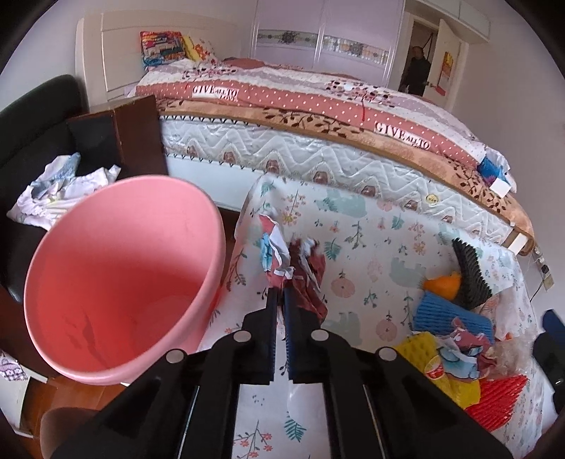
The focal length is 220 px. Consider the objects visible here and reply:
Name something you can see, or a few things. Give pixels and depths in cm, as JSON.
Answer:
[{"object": "pink bin", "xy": [119, 282], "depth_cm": 24.9}, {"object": "bed", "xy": [317, 117], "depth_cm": 54.7}, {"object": "floral cloth", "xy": [353, 219], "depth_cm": 25.4}]

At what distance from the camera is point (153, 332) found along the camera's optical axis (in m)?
0.270

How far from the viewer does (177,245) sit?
0.264 meters

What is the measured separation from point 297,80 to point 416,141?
46.2 cm

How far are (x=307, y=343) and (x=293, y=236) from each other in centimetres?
15.3

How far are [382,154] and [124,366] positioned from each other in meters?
0.653

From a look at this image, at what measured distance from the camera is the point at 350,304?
18.0cm

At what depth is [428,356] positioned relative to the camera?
10.7 cm

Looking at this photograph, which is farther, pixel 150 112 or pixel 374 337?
pixel 150 112

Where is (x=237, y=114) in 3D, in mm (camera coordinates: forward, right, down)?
(563, -129, -373)

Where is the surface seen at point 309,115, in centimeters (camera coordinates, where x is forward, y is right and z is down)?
(54.9, 8.0, -35.6)

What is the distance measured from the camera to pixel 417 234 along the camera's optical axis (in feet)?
0.827

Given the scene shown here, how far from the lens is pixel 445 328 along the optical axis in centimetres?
13.8

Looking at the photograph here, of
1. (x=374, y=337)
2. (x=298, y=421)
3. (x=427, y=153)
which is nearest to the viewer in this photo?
(x=298, y=421)

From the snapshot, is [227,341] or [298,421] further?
[298,421]

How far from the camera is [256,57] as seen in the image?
6.926ft

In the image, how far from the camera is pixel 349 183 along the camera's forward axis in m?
0.626

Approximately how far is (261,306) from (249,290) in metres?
0.016
